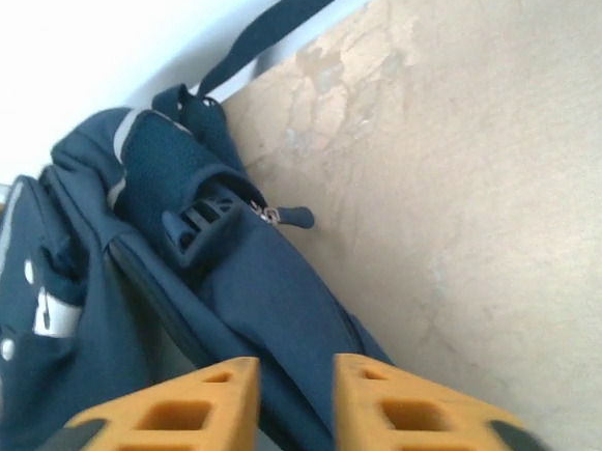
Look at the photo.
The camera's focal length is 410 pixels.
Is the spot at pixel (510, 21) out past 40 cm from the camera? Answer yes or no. no
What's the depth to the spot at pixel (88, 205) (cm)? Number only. 22.4
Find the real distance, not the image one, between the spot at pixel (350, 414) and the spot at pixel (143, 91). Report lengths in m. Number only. 0.371
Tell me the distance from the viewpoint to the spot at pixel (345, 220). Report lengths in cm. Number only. 24.1
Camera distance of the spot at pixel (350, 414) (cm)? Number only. 7.6
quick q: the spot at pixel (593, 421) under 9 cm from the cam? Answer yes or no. no
